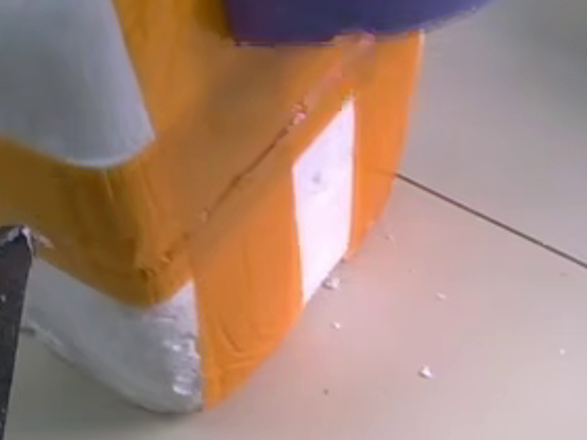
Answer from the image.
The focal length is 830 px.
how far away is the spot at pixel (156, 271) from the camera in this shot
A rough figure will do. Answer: 20 centimeters
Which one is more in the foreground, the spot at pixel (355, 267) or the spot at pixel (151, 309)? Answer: The spot at pixel (151, 309)
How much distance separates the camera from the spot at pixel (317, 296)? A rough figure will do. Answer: 32 centimeters
